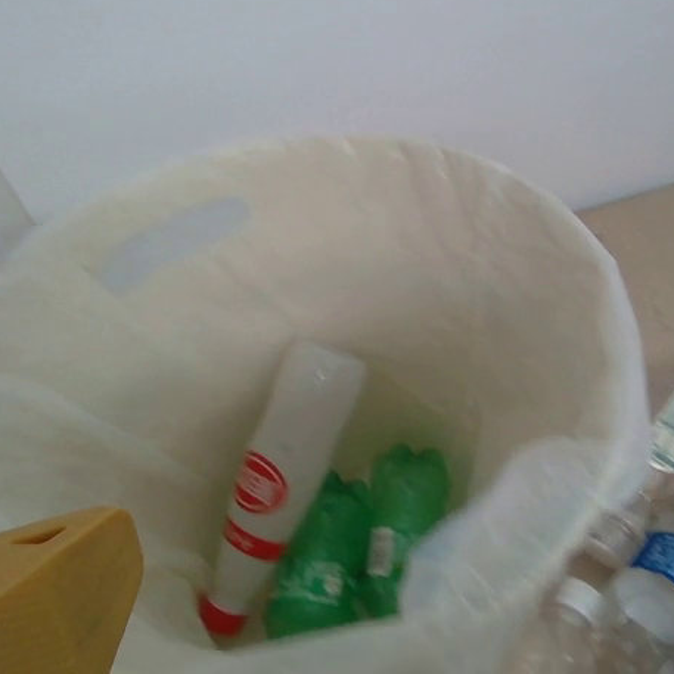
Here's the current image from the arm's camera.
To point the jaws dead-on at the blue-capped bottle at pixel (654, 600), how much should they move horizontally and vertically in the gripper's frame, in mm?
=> Aligning the claw with the blue-capped bottle at pixel (654, 600) in gripper coordinates takes 151 millimeters right and 252 millimeters down.
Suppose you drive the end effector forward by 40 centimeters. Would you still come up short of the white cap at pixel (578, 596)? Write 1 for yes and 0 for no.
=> 0
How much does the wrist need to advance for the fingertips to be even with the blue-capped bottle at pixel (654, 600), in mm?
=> Counting only the direction the gripper points, the blue-capped bottle at pixel (654, 600) is ahead of the jaw tips by 180 millimeters.
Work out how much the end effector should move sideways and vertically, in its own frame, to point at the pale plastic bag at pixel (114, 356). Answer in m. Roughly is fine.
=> Aligning the claw with the pale plastic bag at pixel (114, 356) in the gripper's own frame takes 0.16 meters left and 0.08 meters down.
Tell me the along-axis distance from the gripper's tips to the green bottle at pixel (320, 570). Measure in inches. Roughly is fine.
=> Depth-wise, along the approach, the green bottle at pixel (320, 570) lies in front of the fingers by 8 inches.
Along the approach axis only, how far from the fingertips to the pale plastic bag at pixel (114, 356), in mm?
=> Counting only the direction the gripper points, the pale plastic bag at pixel (114, 356) is ahead of the jaw tips by 189 millimeters.
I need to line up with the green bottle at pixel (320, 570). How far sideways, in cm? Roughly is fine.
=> The horizontal offset in the image from the tool tip to the green bottle at pixel (320, 570) is 6 centimeters left.
